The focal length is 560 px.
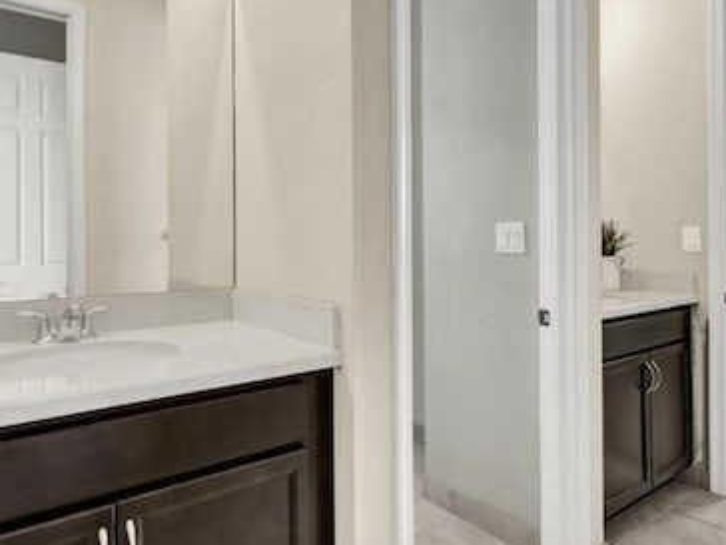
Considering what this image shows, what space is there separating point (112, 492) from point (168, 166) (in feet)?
3.19

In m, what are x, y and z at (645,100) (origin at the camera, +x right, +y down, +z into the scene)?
(1.36, -0.85, 2.77)

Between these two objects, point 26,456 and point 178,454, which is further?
point 178,454

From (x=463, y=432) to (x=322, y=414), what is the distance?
3.84 feet

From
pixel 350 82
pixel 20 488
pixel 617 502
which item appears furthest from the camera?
pixel 617 502

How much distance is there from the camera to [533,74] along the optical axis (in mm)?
1922

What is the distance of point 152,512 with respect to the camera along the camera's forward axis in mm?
1004

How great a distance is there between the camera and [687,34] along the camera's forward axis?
259 cm

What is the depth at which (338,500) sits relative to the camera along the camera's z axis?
131 centimetres

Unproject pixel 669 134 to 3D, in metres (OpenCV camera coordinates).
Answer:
(1.42, -0.66, 2.69)

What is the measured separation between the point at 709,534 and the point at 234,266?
2048 millimetres

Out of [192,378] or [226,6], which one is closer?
[192,378]

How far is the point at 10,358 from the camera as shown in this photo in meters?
1.21

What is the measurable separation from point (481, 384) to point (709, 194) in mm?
1351

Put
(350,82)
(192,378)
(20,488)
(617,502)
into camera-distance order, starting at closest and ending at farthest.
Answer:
(20,488), (192,378), (350,82), (617,502)

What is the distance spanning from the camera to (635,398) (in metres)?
2.30

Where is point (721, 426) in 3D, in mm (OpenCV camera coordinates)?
(1533, 649, 2599)

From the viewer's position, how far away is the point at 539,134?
1881mm

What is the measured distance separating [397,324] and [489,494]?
120cm

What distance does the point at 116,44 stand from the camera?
155 cm

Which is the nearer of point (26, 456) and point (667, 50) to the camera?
point (26, 456)

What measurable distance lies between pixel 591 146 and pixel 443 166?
624 mm

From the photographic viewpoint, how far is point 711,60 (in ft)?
8.26
